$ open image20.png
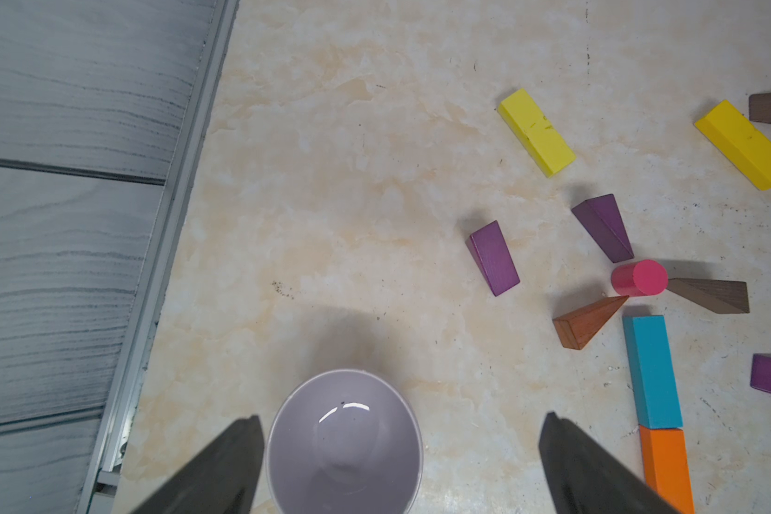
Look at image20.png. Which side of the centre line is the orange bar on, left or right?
right
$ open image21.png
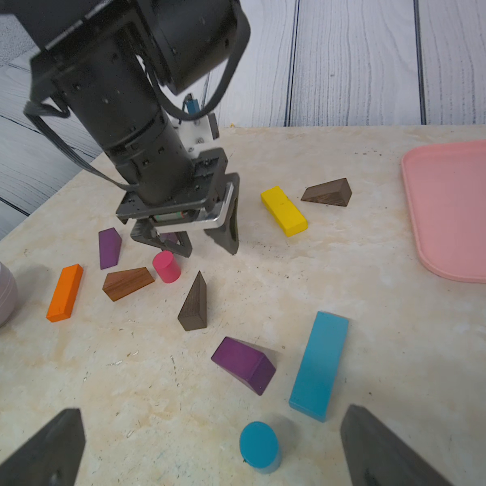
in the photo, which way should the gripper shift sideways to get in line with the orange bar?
left
